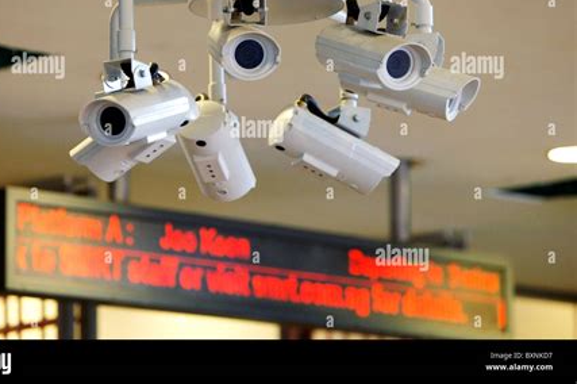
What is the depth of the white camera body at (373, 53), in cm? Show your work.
Opposite edges: (315, 43), (431, 67)
Physical size ≈ 18.5 cm
Apparent size = √((431 − 315)² + (67 − 43)²) = 118 px
Focal length ≈ 2450 px
Depth = focal length × physical size ÷ apparent size = 2450 × 18.5 ÷ 118 = 384.1 cm
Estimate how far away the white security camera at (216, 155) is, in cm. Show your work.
Opposite edges: (196, 101), (240, 198)
Physical size ≈ 17.4 cm
Apparent size = √((240 − 196)² + (198 − 101)²) = 107 px
Depth = focal length × physical size ÷ apparent size = 2450 × 17.4 ÷ 107 = 398.4 cm
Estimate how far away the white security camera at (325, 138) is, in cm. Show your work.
Opposite edges: (279, 113), (378, 184)
Physical size ≈ 19.8 cm
Apparent size = √((378 − 279)² + (184 − 113)²) = 122 px
Depth = focal length × physical size ÷ apparent size = 2450 × 19.8 ÷ 122 = 397.6 cm
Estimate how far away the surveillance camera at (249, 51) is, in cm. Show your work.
Opposite edges: (209, 51), (280, 51)
Physical size ≈ 10.9 cm
Apparent size = 280 − 209 = 71 px
Depth = focal length × physical size ÷ apparent size = 2450 × 10.9 ÷ 71 = 376.1 cm
